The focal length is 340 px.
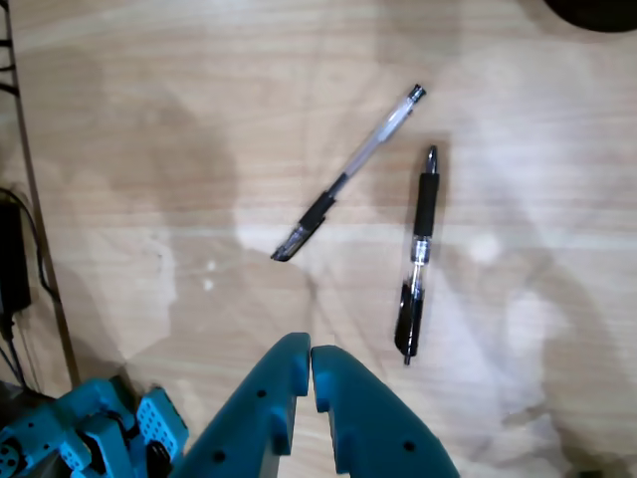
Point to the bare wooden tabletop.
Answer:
[150, 119]

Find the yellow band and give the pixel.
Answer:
(417, 254)

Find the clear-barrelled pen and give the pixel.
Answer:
(348, 172)

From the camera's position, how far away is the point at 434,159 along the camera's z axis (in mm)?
176
